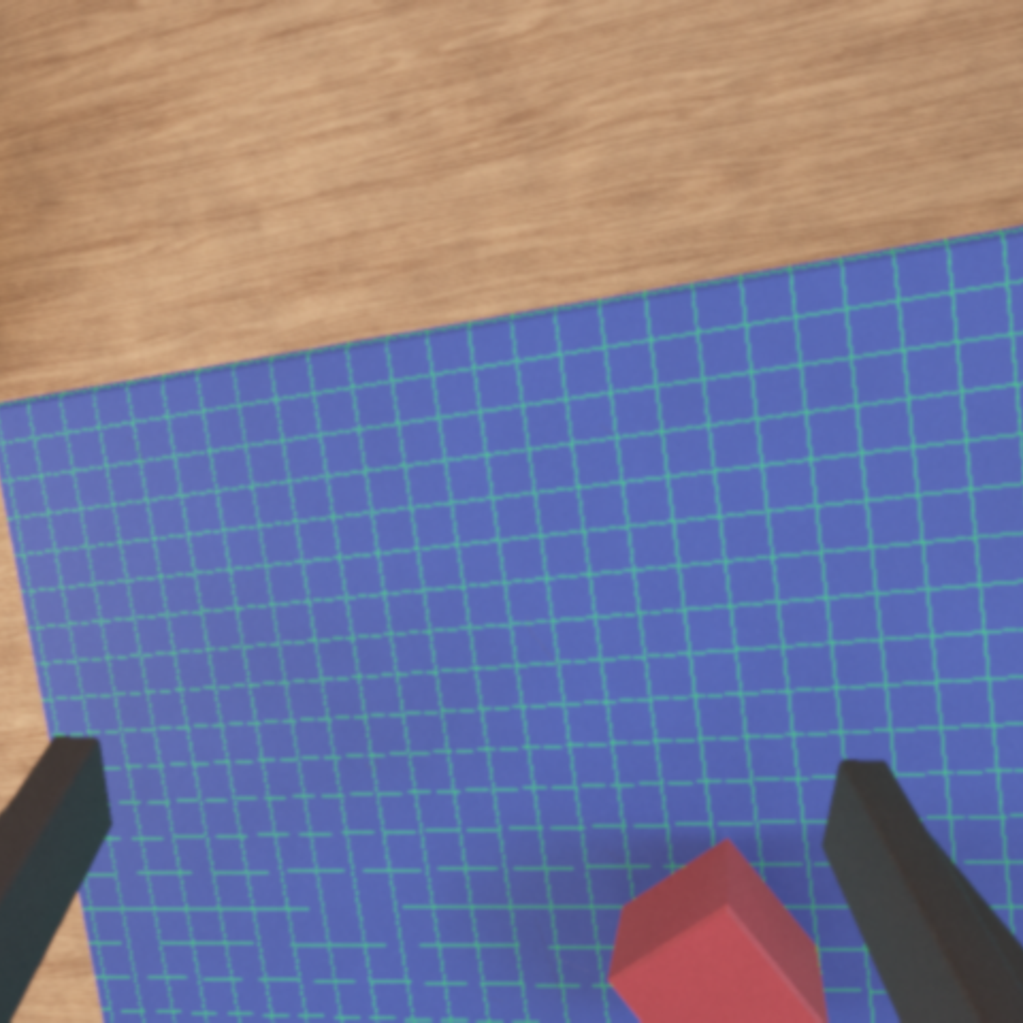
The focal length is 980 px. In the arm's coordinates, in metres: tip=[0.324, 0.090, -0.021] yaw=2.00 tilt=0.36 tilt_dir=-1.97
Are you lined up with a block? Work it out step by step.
Block: pixel (715, 949)
Going straight down, the gripper lands at: (551, 659)
Error right in the picture ~ 0.035 m
Error up in the picture ~ -0.041 m
Picture right, in the arm's axes = (cos(yaw), sin(yaw)) = (cos(2.00), sin(2.00)) = (-0.416, 0.909)
Picture up, in the arm's axes = (-sin(yaw), cos(yaw)) = (-0.909, -0.416)
Move = error right * picture right + error up * picture up = 0.035 * (-0.416, 0.909) + (-0.041) * (-0.909, -0.416) = (0.023, 0.049) m
Goal = tip + move = (0.324, 0.090) + (0.023, 0.049) = (0.347, 0.139) m
Distance to move = sqrt(0.023**2 + 0.049**2) = 0.054 m
Lined up (within 0.02 m)? 0.054 >= 0.02, so no
